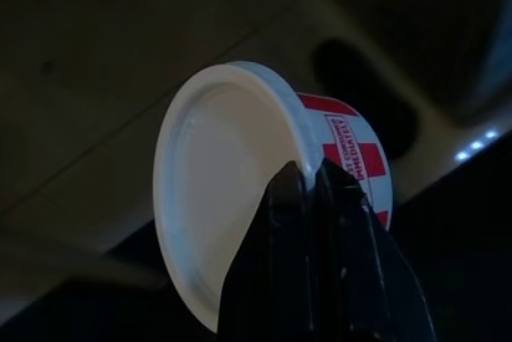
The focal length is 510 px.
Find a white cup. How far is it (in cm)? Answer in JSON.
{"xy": [250, 171], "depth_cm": 14.2}
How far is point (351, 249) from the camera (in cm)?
7.6
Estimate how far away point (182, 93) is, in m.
0.15
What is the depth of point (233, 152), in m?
0.15
